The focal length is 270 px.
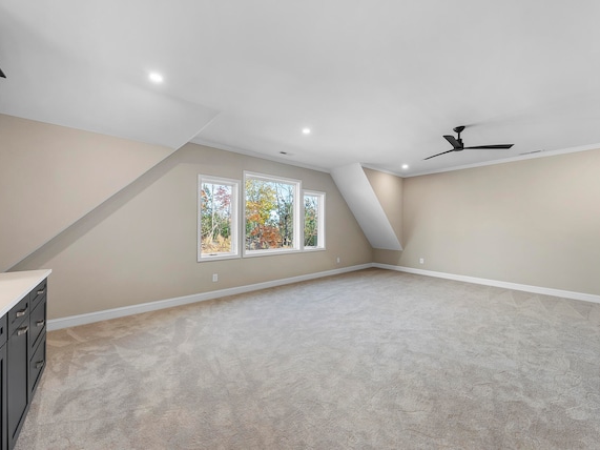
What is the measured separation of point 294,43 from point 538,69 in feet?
6.93

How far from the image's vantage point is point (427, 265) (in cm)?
668

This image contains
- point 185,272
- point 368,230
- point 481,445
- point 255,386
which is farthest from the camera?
point 368,230

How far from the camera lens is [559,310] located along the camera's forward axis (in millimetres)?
4072

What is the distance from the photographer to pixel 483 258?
5.77 meters

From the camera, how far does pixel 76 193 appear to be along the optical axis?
2.99m

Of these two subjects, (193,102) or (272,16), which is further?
(193,102)

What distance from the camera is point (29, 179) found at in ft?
8.97

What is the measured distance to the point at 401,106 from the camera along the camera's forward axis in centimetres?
305

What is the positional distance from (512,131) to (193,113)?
432cm

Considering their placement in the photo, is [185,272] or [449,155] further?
[449,155]

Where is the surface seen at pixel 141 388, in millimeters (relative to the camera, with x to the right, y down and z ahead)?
(-1223, 1258, 2041)

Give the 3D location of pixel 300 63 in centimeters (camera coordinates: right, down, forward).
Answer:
(0, -133, 221)

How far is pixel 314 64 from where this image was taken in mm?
2231

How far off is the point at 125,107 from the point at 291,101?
1748 mm

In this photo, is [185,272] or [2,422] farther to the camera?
[185,272]

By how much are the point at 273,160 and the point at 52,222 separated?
3497 millimetres

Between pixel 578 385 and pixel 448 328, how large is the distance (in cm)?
121

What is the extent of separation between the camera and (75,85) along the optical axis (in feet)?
7.88

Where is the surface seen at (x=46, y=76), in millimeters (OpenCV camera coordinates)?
(-2158, -1266, 2247)

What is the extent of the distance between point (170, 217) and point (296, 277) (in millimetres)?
2826

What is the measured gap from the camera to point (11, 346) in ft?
4.63

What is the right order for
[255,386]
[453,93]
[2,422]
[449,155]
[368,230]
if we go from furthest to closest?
1. [368,230]
2. [449,155]
3. [453,93]
4. [255,386]
5. [2,422]
